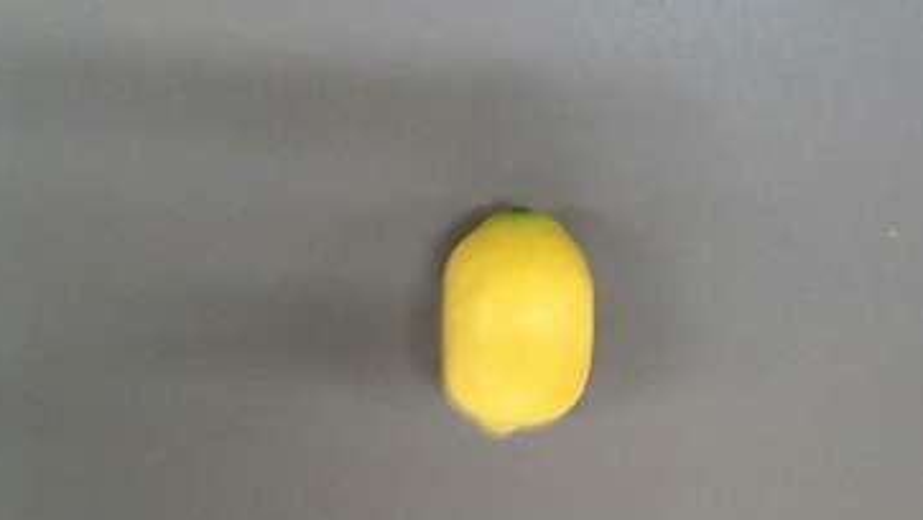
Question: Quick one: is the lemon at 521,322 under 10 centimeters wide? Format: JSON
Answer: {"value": true}

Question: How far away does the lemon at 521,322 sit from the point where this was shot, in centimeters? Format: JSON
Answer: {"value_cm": 35.9}

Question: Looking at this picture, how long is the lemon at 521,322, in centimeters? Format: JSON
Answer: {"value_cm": 8.5}

